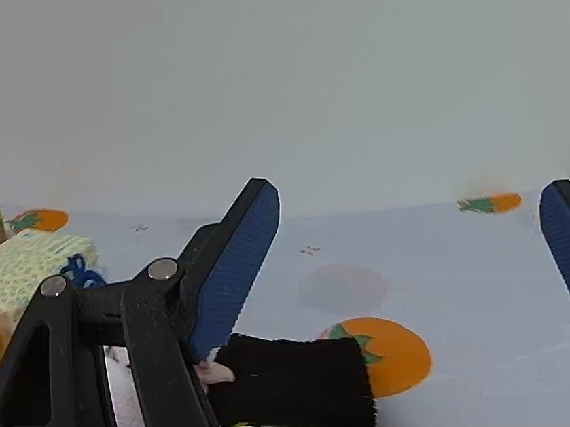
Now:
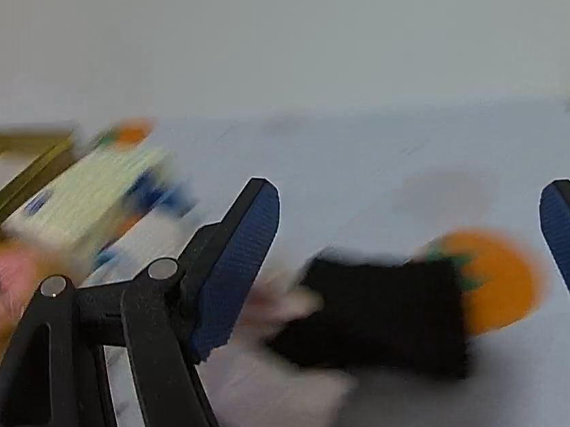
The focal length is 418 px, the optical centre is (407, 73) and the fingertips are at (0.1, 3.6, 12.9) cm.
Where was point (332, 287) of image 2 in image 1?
[248, 360]
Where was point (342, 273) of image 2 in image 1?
[260, 346]
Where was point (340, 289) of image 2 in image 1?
[256, 360]
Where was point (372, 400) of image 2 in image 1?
out of view
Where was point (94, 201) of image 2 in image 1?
[26, 278]
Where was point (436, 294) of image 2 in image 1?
[344, 364]
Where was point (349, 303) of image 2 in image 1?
[264, 372]
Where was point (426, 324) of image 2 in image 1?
[333, 388]
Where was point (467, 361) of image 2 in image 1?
[375, 415]
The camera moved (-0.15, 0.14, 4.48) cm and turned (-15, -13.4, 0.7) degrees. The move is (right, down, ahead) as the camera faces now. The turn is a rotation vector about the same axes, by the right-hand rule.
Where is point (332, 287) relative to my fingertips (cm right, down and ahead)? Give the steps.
In image 1: (248, 360)
Lens distortion: too large to triangulate
Depth ≈ 18.8 cm
Right of the camera ≈ -3.7 cm
Down from the camera ≈ 10.8 cm
Offset = (right, down, depth) - fingertips = (-3.7, 10.8, 18.8) - (0.1, 3.6, 12.9) = (-3.8, 7.2, 5.9) cm
Would closing now pinch that exact spot? no
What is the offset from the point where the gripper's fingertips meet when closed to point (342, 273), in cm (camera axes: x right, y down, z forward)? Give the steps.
In image 1: (260, 346)
Lens distortion: too large to triangulate
Depth ≈ 20.0 cm
Right of the camera ≈ -3.4 cm
Down from the camera ≈ 10.5 cm
Offset = (right, down, depth) - fingertips = (-3.4, 10.5, 20.0) - (0.1, 3.6, 12.9) = (-3.5, 6.9, 7.1) cm
Would closing now pinch that exact spot? no
